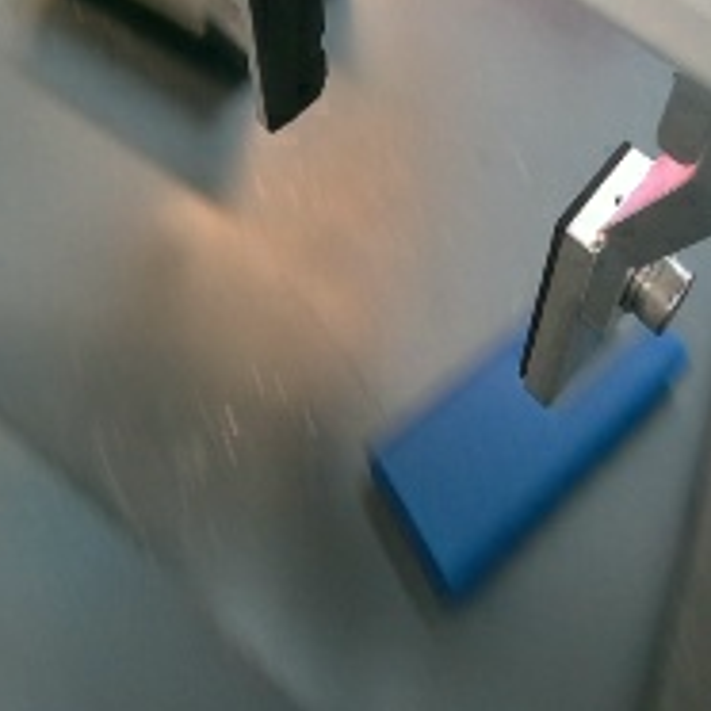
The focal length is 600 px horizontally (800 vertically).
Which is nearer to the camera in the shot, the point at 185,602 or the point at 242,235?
the point at 185,602

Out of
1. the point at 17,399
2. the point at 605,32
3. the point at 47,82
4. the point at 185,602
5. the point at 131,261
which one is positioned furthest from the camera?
the point at 605,32

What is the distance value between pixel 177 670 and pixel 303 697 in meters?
0.04

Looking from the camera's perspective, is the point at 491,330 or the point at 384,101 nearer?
the point at 491,330

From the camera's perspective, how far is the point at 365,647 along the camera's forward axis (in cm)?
16.1

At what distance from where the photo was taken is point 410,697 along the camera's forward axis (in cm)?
15.6

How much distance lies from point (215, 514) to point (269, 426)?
26 mm

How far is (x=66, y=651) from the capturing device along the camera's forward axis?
12.9 centimetres

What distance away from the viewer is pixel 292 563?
171 millimetres

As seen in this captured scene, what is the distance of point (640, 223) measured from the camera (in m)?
0.10

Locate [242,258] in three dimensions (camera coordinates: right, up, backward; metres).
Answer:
(-0.041, 0.027, -0.217)

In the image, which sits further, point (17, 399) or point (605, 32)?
point (605, 32)

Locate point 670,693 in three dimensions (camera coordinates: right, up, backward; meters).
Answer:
(0.079, -0.063, -0.147)

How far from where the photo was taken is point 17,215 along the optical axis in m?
0.22

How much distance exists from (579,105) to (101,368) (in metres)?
0.21

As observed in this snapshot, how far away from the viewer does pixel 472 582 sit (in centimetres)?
16.5

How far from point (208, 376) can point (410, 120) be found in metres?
0.12

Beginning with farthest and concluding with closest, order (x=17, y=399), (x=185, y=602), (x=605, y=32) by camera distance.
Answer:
(x=605, y=32) > (x=17, y=399) > (x=185, y=602)

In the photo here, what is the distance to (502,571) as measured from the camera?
6.72 inches

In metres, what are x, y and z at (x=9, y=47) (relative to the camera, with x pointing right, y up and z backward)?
(-0.153, 0.102, -0.264)

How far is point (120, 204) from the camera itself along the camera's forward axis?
226 mm

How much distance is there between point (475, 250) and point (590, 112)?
8.6 centimetres
